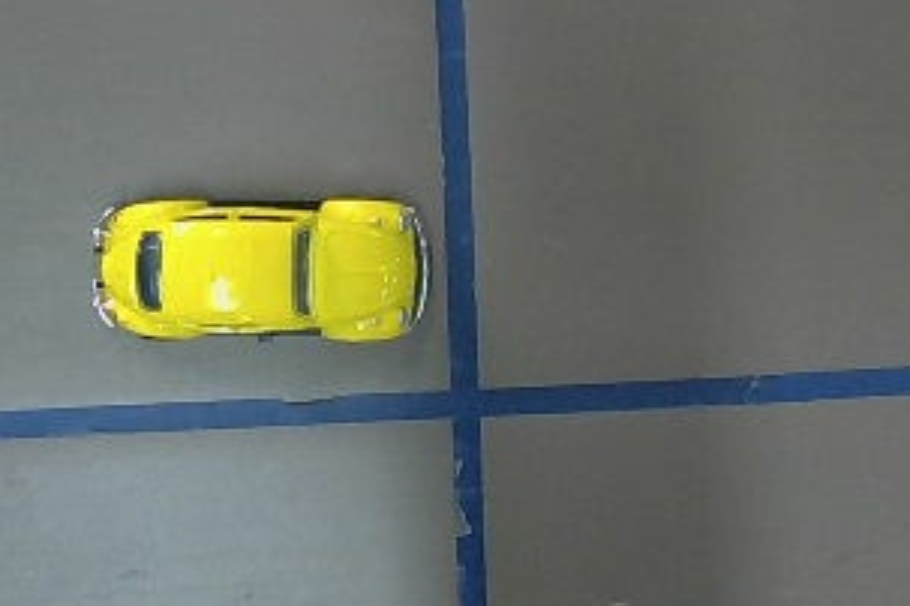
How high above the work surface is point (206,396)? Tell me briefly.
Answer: Its height is 0 cm.
